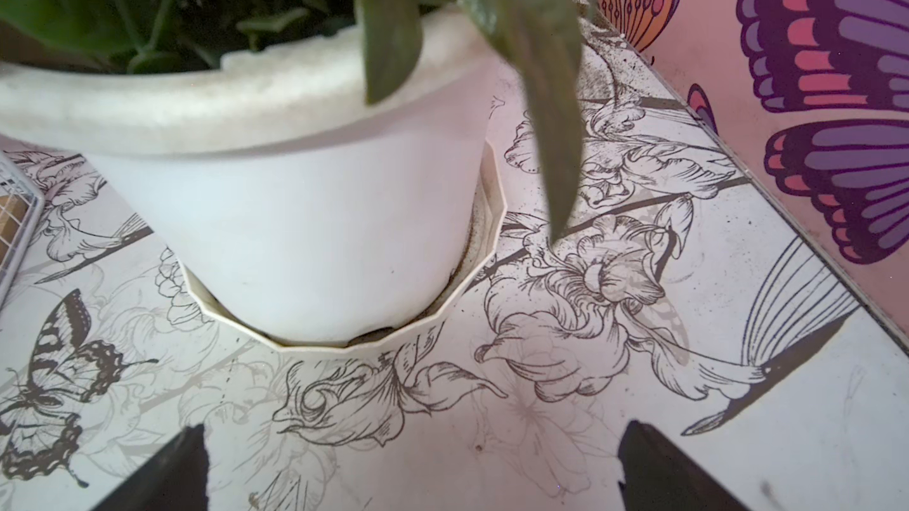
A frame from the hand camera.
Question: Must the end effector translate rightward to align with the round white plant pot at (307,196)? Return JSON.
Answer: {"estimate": false}

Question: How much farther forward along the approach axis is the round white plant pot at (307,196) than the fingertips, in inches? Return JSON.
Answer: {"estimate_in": 1.1}

